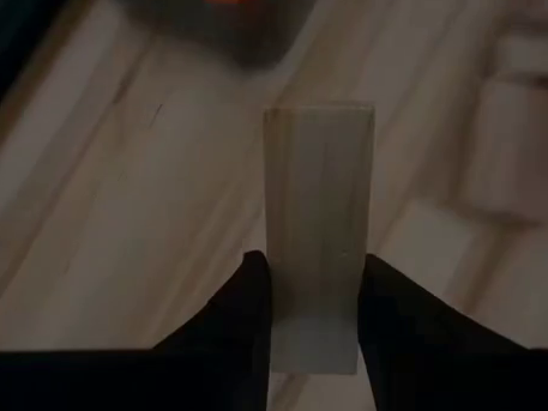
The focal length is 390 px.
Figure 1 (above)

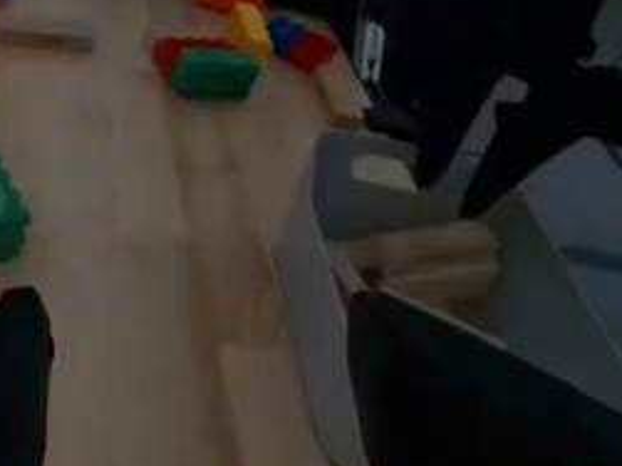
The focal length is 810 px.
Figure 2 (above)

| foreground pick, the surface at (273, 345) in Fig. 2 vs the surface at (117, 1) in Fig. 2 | The surface at (273, 345) in Fig. 2 |
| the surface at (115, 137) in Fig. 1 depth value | 24.1 cm |
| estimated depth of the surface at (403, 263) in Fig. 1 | 21.9 cm |
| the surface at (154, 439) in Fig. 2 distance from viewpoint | 38.1 cm |
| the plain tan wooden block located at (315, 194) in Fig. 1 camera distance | 9.1 cm |
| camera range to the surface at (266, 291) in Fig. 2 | 48.9 cm |
